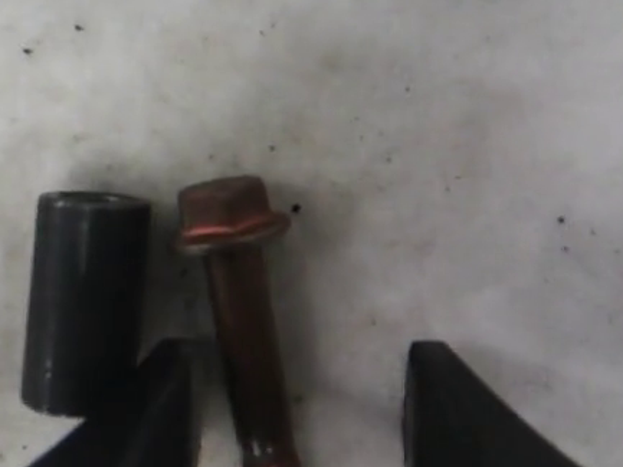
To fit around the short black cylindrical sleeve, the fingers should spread 17 millimeters.
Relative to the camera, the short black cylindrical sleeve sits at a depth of 109 millimeters.
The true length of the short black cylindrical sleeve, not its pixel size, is 34 millimeters.
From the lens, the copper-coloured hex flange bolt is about 113 millimeters away.
